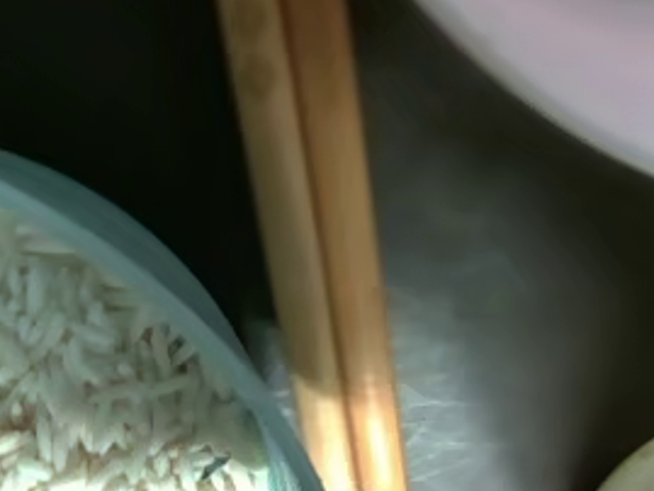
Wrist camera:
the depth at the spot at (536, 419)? 12.6 cm
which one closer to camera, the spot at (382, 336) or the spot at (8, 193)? The spot at (8, 193)
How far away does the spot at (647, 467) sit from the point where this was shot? 12.6 cm
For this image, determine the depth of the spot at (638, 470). 12.8 cm
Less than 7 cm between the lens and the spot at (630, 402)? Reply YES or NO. NO
